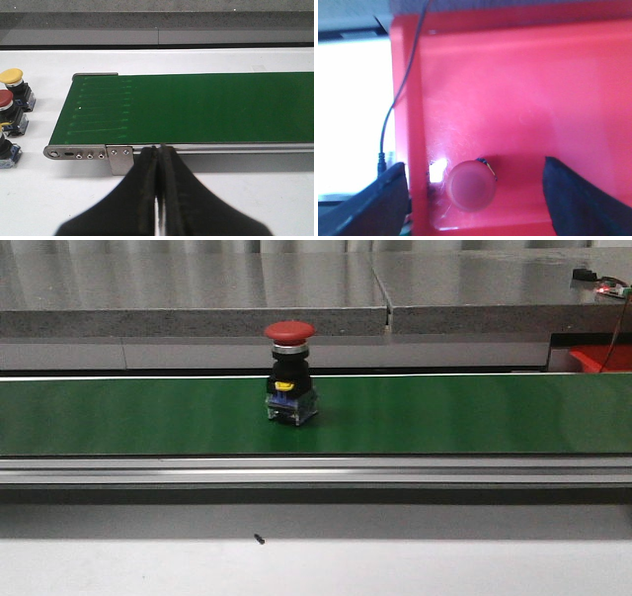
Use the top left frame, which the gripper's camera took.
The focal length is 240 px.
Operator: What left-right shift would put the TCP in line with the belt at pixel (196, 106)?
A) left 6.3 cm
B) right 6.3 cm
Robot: B) right 6.3 cm
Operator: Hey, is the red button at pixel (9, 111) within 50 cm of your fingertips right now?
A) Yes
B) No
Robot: A) Yes
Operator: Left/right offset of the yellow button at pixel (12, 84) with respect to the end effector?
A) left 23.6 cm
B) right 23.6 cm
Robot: A) left 23.6 cm
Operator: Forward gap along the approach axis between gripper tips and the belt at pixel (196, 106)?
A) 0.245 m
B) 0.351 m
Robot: A) 0.245 m
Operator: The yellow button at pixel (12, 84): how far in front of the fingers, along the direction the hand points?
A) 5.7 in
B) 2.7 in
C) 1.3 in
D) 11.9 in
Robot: D) 11.9 in
